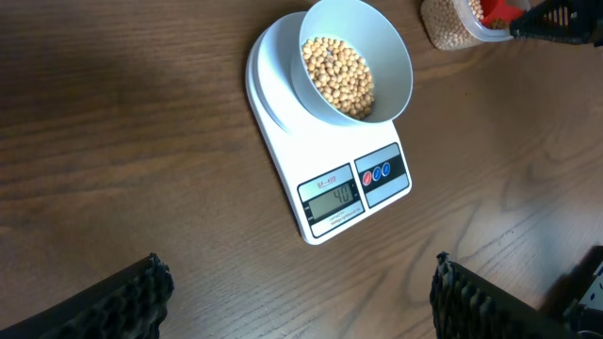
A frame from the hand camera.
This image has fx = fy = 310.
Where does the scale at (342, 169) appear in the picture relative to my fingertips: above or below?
The scale at (342, 169) appears above the fingertips in the picture.

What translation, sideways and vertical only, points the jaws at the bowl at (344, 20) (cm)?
4.0 cm to the right and 7.2 cm up, roughly.

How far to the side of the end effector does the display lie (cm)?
3.5 cm to the right or so.

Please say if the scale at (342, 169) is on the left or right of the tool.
It's right for the scale.

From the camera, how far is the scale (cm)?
Looks like 31.7 cm.

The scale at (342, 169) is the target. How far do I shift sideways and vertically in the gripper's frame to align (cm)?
To center the scale at (342, 169) on the tool axis, the gripper moves 4.0 cm to the right and 6.7 cm down.

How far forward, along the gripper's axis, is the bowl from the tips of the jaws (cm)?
26.1 cm in the pointing direction.

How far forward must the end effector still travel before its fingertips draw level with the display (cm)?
About 19.7 cm, forward only.

